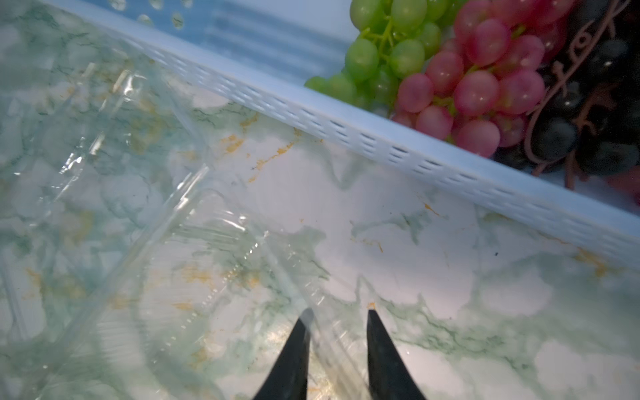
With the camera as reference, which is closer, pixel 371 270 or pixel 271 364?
pixel 271 364

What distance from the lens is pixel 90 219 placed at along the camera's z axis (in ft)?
0.586

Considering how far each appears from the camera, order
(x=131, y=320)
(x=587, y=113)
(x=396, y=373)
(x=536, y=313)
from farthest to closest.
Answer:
1. (x=131, y=320)
2. (x=536, y=313)
3. (x=587, y=113)
4. (x=396, y=373)

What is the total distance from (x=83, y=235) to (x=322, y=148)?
0.665 ft

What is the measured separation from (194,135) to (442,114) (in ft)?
0.570

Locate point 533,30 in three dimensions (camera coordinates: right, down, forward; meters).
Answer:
(0.098, -0.076, 0.109)

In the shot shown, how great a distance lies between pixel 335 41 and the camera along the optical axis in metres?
0.162

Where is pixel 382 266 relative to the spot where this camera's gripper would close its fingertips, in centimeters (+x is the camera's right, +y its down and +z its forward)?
(3.3, -0.7, 5.3)

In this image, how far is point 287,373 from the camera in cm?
7.5

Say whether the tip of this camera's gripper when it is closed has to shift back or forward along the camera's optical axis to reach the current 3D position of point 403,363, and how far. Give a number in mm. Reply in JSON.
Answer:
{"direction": "back", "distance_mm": 29}

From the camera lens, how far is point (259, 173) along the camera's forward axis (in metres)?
0.163

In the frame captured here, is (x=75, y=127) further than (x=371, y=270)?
Yes

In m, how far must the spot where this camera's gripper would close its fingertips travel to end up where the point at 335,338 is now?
0.066

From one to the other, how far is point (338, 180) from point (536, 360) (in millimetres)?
158

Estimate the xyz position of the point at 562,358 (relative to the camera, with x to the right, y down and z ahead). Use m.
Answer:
(0.137, 0.091, 0.132)

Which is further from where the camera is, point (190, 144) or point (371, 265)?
point (190, 144)

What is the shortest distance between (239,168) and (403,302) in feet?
0.471

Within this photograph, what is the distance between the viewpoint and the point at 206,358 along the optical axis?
15.9 centimetres

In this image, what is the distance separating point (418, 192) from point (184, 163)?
0.571 feet

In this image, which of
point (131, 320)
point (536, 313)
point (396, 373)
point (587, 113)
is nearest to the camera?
point (396, 373)

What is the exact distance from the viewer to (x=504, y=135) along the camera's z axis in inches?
4.57

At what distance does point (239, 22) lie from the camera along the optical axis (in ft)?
0.568

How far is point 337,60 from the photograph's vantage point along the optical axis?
0.161 meters

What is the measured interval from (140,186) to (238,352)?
14.0 centimetres

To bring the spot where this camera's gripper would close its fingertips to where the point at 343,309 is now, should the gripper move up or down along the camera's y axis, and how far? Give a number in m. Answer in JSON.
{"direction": "down", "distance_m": 0.021}

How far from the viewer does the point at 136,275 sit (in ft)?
0.559

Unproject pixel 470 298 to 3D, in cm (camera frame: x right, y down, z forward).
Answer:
(8.7, 6.0, 14.1)
